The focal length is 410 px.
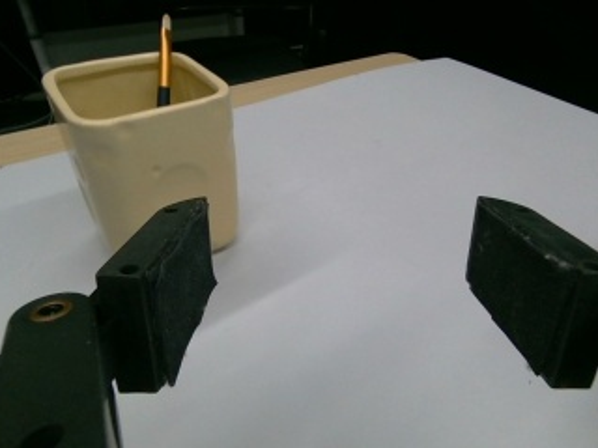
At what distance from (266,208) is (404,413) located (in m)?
0.18

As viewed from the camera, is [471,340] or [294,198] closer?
[471,340]

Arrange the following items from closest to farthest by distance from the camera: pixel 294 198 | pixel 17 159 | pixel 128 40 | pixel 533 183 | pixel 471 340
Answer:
pixel 471 340 < pixel 294 198 < pixel 533 183 < pixel 17 159 < pixel 128 40

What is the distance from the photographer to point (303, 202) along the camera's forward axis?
1.064ft

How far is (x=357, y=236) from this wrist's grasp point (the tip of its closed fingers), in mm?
187

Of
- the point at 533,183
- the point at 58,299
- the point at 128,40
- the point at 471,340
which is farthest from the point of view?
the point at 128,40

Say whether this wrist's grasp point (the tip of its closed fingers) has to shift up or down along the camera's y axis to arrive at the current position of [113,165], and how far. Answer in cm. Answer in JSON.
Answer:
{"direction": "up", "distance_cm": 3.0}

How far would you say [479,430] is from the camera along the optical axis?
0.630 ft

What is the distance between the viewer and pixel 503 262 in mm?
86

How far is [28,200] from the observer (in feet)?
1.03

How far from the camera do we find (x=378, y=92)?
497 millimetres

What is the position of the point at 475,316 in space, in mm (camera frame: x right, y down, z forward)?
(109, 57, 244)

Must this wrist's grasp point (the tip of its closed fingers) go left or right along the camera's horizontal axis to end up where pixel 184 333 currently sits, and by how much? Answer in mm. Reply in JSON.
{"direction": "left", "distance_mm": 38}

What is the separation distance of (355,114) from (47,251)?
319 mm

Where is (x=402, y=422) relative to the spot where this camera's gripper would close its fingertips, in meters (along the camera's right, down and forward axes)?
(0.036, 0.095, 0.083)

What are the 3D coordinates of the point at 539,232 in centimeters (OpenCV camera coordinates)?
(4.9, 0.2, 8.1)

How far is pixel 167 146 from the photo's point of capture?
0.20 m

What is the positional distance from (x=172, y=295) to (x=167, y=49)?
0.712ft

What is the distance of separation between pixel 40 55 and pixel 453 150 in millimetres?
1499

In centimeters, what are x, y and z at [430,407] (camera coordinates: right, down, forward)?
(6.6, 9.2, 20.0)

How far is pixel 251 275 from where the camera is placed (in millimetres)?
263

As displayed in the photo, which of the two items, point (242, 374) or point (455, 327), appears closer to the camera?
point (242, 374)

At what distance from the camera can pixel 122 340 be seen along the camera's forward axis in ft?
0.24

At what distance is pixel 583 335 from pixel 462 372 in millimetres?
163

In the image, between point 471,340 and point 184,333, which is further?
point 471,340

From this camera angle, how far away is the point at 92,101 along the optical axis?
0.809ft

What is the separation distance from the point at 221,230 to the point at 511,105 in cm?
41.4
